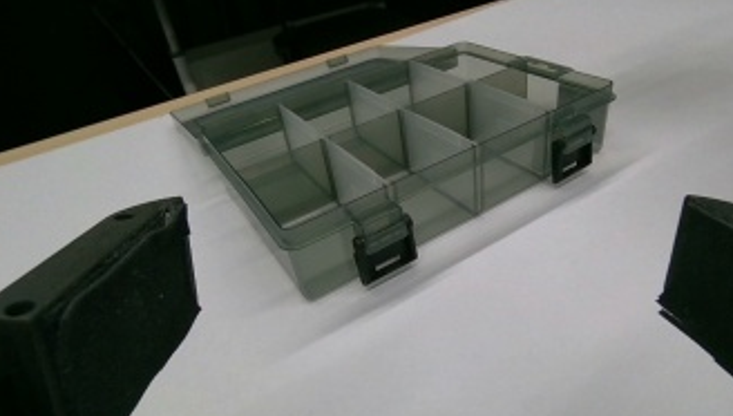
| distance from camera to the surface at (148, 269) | 0.078 metres |
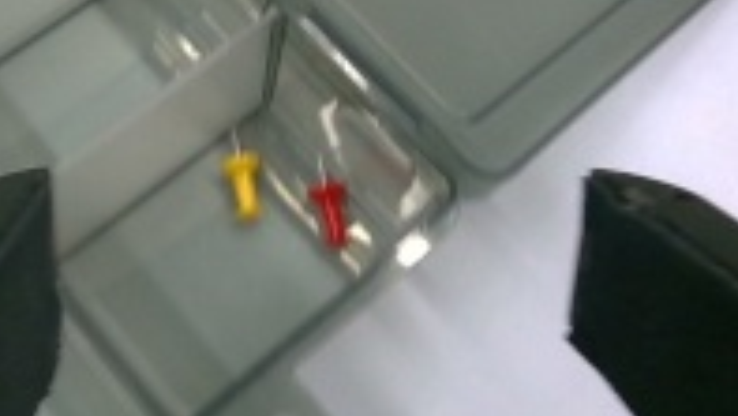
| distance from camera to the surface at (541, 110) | 0.198 metres |
